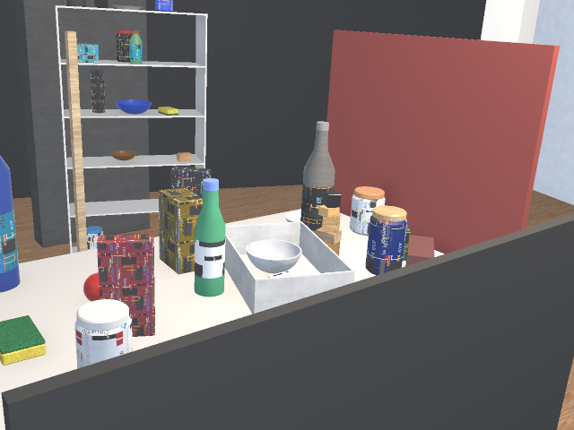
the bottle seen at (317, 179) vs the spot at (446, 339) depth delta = 0.51 meters
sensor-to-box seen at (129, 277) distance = 0.99 meters
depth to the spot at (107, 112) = 2.79 meters
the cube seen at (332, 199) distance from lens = 1.37 meters
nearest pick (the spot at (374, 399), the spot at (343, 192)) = the spot at (374, 399)
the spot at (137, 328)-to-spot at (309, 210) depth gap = 0.44 meters
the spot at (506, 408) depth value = 1.13 meters
